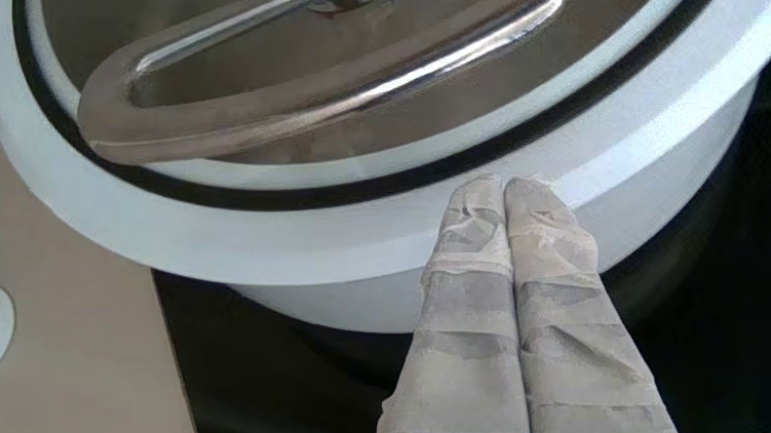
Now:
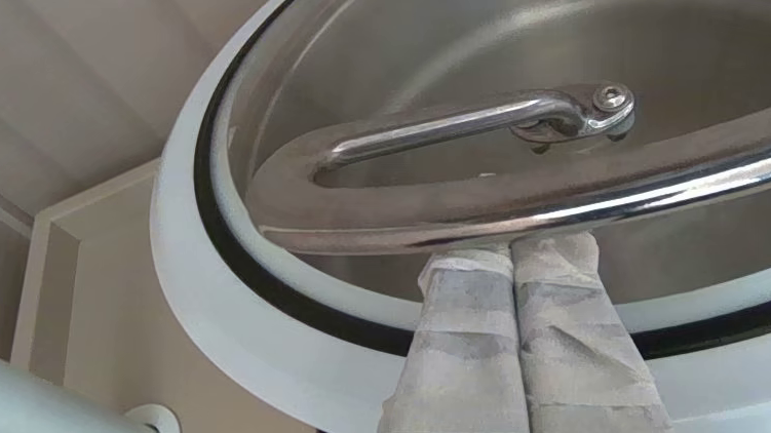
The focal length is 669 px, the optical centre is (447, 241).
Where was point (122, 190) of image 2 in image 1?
out of view
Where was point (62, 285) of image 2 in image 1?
out of view
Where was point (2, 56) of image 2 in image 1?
out of view
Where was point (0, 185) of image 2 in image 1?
out of view
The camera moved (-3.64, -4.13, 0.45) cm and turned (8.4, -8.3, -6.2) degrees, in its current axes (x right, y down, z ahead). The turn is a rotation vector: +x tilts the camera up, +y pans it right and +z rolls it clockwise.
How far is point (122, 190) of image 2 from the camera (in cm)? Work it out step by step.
In image 1: out of view, so can't triangulate
Depth by eye: about 50.2 cm
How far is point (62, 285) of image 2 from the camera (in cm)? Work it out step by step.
In image 1: out of view, so can't triangulate
Depth by eye: about 47.8 cm
